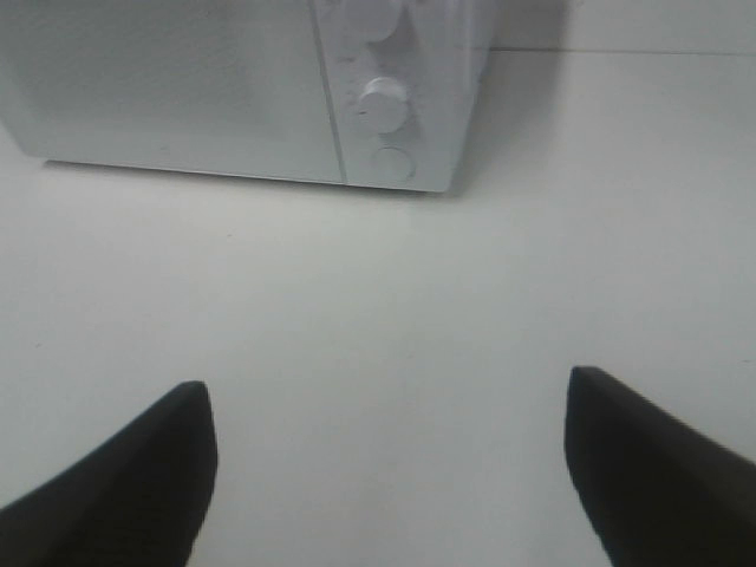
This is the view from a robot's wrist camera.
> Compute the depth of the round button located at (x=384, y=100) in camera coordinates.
Roughly 41.3 centimetres from the viewpoint.
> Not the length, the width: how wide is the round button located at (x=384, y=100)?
My estimate is 3.6 centimetres.
